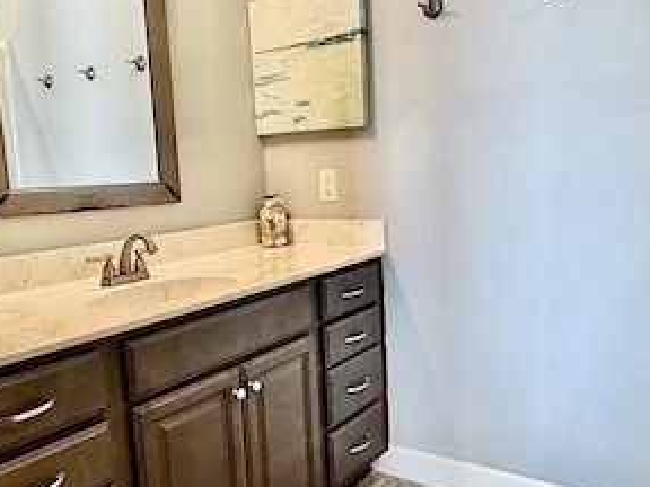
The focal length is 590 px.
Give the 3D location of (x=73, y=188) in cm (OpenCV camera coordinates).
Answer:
(-73, -16, 183)

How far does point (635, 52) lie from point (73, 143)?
64.8 inches

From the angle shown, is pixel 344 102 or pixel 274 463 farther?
pixel 344 102

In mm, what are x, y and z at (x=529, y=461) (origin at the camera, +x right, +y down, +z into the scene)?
(701, 737, 1938)

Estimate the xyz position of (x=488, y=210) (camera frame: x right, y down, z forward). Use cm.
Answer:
(55, -11, 190)

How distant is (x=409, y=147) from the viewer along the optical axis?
2.03 meters

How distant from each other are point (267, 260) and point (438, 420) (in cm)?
85

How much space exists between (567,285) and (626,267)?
0.18 meters

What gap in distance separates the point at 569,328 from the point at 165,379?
3.95 feet

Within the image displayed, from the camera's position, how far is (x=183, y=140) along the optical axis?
6.98 feet

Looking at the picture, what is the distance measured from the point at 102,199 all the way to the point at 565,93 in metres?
1.44

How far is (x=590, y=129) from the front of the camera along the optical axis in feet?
5.50

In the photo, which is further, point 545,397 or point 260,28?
point 260,28

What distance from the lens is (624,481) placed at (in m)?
1.76

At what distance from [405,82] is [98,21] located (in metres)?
0.98

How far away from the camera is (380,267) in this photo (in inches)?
84.8

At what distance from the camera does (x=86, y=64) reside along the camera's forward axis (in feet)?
6.15

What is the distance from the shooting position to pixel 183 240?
6.94ft

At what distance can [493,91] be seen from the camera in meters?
1.83

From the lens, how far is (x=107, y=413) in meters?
1.29
